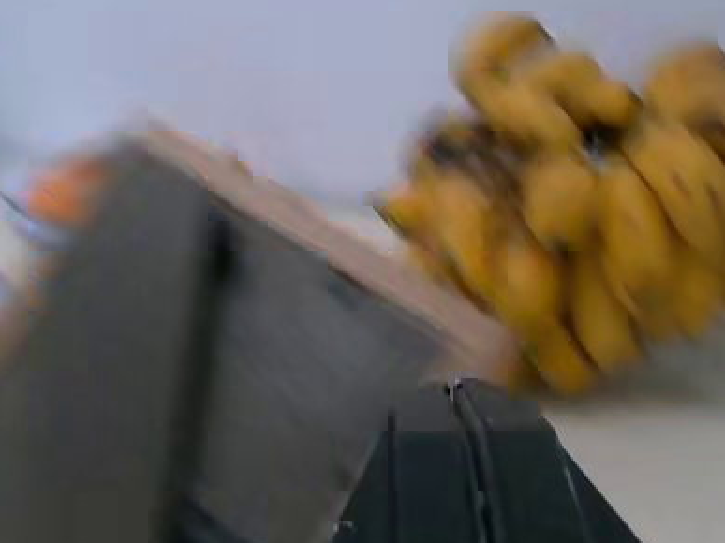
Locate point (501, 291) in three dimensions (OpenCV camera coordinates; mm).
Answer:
(73, 10, 383)

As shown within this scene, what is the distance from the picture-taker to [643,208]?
35.7 centimetres

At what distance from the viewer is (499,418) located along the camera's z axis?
7.7cm

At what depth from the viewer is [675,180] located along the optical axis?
35.7 cm

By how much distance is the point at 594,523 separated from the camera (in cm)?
6.4

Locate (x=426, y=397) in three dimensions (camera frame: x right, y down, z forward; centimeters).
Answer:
(0.8, 1.5, 8.7)

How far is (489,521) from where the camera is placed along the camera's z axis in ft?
0.21

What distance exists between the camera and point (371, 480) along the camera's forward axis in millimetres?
72

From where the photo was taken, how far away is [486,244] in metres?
0.39

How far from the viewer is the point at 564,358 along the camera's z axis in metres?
0.39

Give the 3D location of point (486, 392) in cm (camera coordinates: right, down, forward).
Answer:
(1.4, 1.4, 8.4)

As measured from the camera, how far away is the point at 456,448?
7.3 cm
